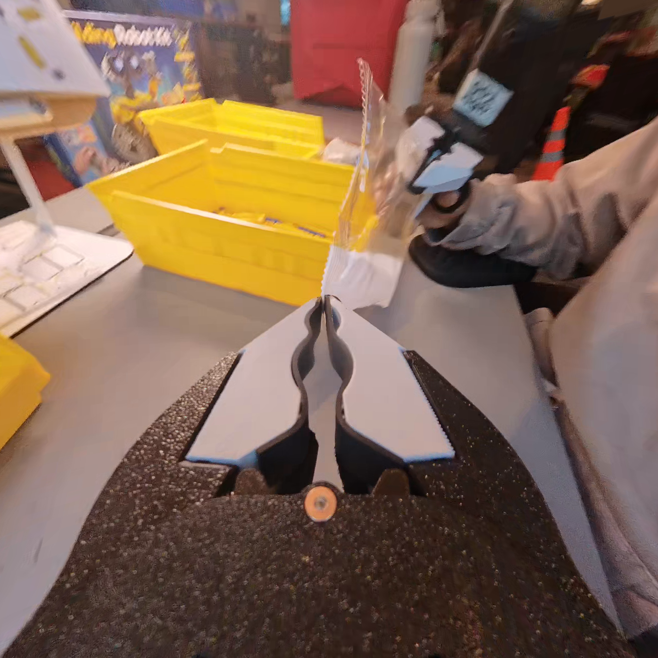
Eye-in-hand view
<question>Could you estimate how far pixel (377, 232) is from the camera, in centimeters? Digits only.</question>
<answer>17.1</answer>
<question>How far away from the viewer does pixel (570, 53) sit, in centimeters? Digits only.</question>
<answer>79.1</answer>
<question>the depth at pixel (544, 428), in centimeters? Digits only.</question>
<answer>24.7</answer>
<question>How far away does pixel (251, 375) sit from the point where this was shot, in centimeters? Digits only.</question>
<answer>8.7</answer>
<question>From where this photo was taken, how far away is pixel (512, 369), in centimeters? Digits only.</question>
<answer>29.2</answer>
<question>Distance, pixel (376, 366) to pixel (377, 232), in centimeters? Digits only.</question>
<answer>10.9</answer>
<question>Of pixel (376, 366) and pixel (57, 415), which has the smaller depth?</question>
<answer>pixel (376, 366)</answer>
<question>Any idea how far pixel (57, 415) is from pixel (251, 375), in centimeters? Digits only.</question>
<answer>24.7</answer>
